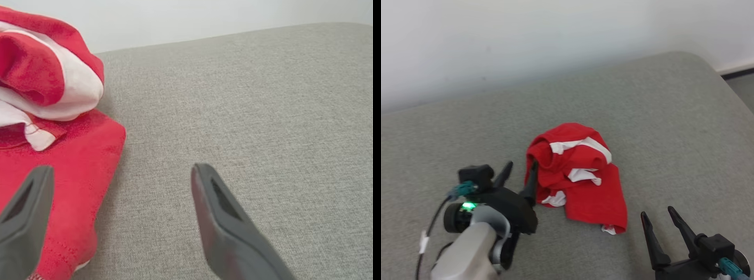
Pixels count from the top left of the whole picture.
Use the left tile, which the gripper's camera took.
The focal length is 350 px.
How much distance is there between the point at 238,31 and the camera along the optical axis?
678mm

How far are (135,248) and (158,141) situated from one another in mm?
96

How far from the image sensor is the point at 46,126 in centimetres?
21.1

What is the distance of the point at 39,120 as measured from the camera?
0.212 metres

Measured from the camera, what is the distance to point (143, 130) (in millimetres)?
277

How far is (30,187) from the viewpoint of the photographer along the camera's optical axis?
0.313 ft

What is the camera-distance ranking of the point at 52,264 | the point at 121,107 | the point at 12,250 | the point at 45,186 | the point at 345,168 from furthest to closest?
the point at 121,107
the point at 345,168
the point at 52,264
the point at 45,186
the point at 12,250

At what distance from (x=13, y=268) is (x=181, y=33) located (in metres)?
0.631

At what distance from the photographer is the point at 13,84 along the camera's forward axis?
0.621 feet

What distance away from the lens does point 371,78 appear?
1.120 feet

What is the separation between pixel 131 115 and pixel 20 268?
225 millimetres

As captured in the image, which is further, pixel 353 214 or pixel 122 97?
pixel 122 97

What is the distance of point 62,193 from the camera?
17.5 centimetres

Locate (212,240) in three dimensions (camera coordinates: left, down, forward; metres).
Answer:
(-0.007, 0.026, 0.089)

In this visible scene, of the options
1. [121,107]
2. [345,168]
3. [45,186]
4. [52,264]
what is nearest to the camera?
[45,186]

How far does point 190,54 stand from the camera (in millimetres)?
419

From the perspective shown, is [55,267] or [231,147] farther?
[231,147]

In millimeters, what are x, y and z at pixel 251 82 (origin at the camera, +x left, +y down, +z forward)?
(-60, -54, 339)

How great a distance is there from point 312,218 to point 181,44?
1.011ft

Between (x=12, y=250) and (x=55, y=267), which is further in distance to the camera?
(x=55, y=267)

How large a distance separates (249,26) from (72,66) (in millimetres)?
531

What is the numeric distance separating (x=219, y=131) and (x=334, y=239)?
112 mm

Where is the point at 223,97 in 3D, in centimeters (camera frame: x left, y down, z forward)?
(-3.2, -3.8, 31.6)
